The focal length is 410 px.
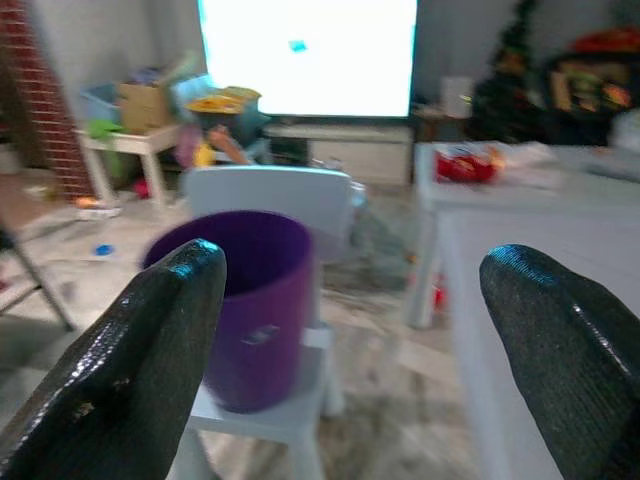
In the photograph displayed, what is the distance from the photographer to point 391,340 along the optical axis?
1.19 m

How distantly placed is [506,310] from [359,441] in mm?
947

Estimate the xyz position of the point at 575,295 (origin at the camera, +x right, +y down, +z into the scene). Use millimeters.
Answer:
(46, 11, 71)

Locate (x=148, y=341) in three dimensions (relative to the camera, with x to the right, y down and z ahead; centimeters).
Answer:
(-2.5, 1.6, 6.2)

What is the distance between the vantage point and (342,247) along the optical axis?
2.790 feet

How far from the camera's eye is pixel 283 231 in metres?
0.79

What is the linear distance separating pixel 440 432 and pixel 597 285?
1.00 meters

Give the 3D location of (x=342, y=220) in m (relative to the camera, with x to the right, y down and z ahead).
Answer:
(0.058, -0.031, 0.841)

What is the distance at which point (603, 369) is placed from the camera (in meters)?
0.06

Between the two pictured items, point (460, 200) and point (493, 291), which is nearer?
point (493, 291)

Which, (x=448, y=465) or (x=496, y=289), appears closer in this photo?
(x=496, y=289)

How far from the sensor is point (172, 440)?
7.1 cm

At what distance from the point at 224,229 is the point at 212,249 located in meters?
0.72

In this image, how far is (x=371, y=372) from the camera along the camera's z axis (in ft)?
3.59

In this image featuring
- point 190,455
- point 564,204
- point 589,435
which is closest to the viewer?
point 589,435

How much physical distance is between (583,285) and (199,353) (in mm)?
75

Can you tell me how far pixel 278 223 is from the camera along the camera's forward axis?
79.4 centimetres

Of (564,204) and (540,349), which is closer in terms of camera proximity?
(540,349)

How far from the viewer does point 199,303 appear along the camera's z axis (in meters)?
0.08

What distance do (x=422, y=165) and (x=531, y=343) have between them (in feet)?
3.98

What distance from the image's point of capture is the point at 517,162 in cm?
118.5

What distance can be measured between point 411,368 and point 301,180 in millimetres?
612

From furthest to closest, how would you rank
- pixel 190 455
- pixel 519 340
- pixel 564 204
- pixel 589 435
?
pixel 564 204
pixel 190 455
pixel 519 340
pixel 589 435
